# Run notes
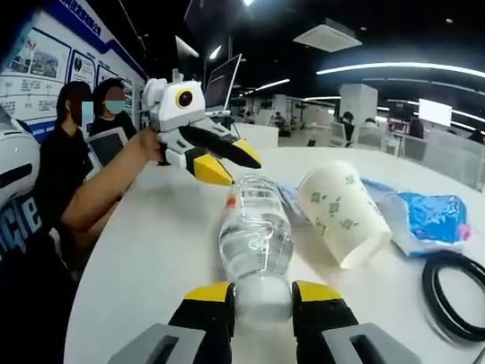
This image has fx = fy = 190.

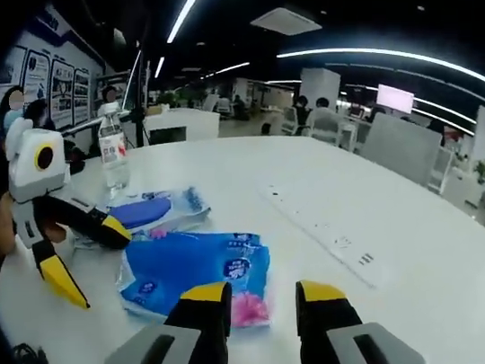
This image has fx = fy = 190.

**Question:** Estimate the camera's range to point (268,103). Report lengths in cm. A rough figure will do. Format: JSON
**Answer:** {"answer_cm": 511}

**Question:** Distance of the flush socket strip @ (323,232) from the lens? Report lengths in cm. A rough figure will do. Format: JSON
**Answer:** {"answer_cm": 26}

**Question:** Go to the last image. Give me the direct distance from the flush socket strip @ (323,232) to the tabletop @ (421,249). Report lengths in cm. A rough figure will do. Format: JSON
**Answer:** {"answer_cm": 20}

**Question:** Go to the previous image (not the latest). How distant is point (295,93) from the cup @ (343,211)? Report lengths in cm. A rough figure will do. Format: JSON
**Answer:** {"answer_cm": 573}

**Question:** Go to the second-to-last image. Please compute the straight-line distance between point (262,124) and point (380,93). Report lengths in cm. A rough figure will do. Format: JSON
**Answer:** {"answer_cm": 436}

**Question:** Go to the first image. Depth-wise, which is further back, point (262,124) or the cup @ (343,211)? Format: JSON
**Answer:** {"answer": "point (262,124)"}

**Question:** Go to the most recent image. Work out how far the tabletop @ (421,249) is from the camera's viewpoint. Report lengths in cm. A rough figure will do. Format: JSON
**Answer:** {"answer_cm": 20}

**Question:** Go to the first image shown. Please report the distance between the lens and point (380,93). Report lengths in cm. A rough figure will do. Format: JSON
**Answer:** {"answer_cm": 413}

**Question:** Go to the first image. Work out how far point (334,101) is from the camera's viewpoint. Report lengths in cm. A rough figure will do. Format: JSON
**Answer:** {"answer_cm": 478}

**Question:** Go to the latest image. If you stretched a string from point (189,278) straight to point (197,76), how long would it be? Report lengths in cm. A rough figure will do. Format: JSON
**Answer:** {"answer_cm": 604}

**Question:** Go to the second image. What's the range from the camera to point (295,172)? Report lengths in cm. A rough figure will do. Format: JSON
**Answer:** {"answer_cm": 48}

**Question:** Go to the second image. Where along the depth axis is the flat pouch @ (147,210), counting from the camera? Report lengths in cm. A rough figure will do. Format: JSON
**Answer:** {"answer_cm": 25}

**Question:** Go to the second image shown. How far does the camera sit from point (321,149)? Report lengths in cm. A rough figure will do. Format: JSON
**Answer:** {"answer_cm": 75}

